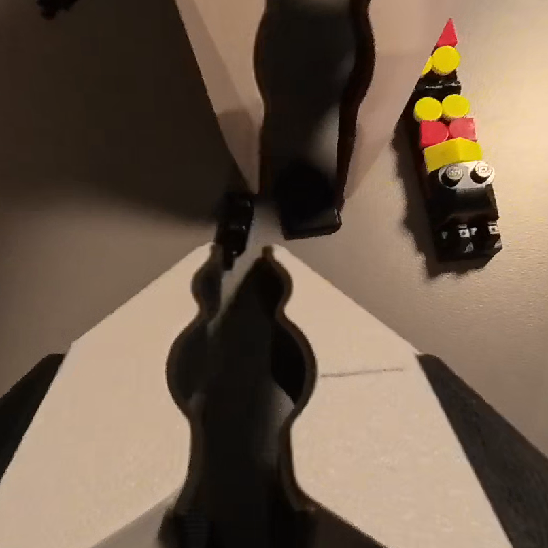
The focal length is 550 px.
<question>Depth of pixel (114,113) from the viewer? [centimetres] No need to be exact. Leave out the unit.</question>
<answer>17</answer>
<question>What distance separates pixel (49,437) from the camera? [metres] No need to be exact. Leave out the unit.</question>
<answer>0.08</answer>
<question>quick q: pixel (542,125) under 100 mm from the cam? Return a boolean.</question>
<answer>False</answer>
